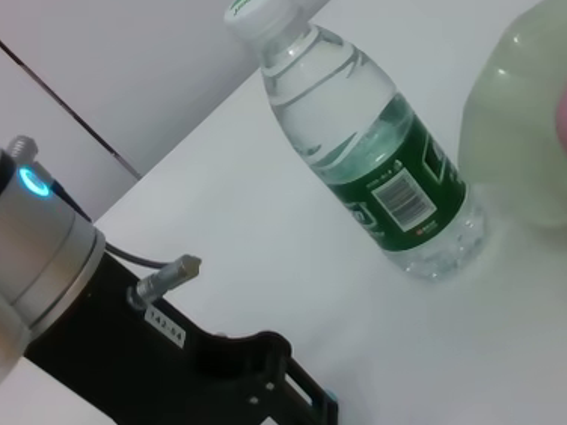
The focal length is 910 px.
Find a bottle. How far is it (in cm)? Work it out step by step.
Pixel: (365, 168)
Edges: (308, 165), (399, 92)
Size in pixels = sqrt((399 - 308)**2 + (165 - 92)**2) = 117 px
Actual size ~ 5.8 cm
Distance = focal length * actual size / size in pixels = 910 * 5.8 / 117 = 45.1 cm
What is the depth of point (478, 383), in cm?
42.1
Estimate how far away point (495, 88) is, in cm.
49.7
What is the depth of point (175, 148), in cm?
84.6
